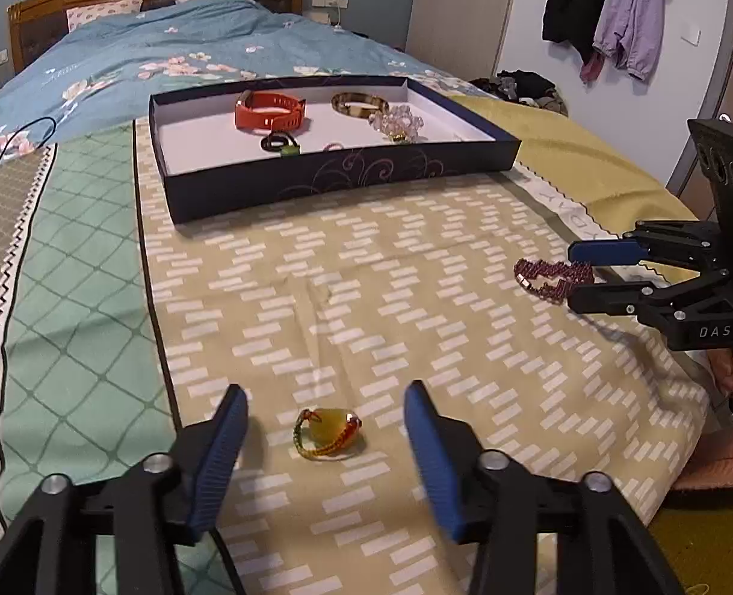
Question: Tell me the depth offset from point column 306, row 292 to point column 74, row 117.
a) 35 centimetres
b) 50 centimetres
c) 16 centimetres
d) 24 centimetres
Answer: d) 24 centimetres

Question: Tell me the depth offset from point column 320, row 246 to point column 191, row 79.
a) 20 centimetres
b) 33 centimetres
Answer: b) 33 centimetres

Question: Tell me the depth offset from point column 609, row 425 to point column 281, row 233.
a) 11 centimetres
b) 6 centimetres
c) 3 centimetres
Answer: b) 6 centimetres

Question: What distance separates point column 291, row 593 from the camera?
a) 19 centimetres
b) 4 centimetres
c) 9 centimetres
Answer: c) 9 centimetres

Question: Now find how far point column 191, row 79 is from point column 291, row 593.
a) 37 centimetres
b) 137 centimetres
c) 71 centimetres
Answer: c) 71 centimetres

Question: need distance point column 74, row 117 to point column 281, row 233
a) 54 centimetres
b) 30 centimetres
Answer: a) 54 centimetres

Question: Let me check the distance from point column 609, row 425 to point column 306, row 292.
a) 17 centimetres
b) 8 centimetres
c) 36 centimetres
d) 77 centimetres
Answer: a) 17 centimetres

